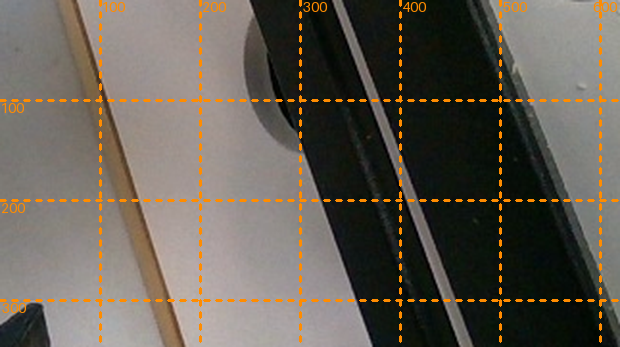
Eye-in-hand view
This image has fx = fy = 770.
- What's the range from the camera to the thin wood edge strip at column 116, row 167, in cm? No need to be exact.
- 27 cm
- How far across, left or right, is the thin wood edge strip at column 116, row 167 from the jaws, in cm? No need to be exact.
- Left 7 cm
